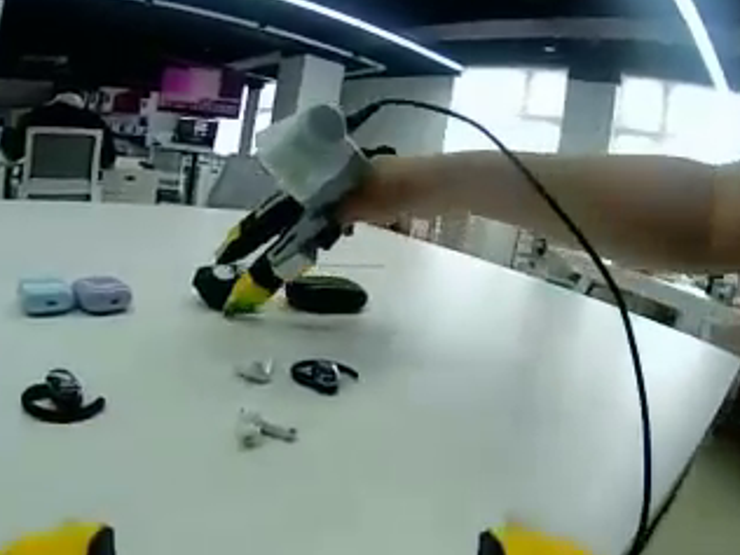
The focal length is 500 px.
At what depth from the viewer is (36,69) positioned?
453.2cm

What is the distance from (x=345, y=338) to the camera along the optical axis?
1.443 feet

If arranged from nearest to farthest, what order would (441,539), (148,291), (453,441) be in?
(441,539)
(453,441)
(148,291)

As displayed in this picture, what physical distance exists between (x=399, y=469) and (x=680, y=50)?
4839 mm

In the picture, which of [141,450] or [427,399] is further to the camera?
[427,399]

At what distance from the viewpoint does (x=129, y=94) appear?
532.5 centimetres

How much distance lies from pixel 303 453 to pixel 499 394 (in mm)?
192

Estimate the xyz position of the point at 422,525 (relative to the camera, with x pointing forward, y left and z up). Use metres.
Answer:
(0.206, -0.027, -0.112)

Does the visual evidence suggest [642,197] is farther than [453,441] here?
Yes

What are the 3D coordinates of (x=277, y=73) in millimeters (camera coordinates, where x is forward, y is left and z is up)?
(6385, 1208, 2841)

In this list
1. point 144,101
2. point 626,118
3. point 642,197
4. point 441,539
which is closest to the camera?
point 441,539

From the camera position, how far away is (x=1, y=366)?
24.4 cm

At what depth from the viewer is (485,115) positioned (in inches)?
217.00

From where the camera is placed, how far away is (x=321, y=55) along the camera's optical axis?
6130 millimetres

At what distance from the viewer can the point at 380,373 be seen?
1.237 ft

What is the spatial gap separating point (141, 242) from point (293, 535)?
0.599 m

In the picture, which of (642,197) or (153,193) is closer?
(642,197)

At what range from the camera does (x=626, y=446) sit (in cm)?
32.1

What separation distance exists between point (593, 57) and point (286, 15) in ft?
10.735

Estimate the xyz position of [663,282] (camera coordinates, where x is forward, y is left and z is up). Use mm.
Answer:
(2140, -1463, -8)

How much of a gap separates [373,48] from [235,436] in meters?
6.186

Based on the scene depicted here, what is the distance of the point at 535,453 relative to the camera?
29.3 centimetres

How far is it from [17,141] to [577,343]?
270.4cm
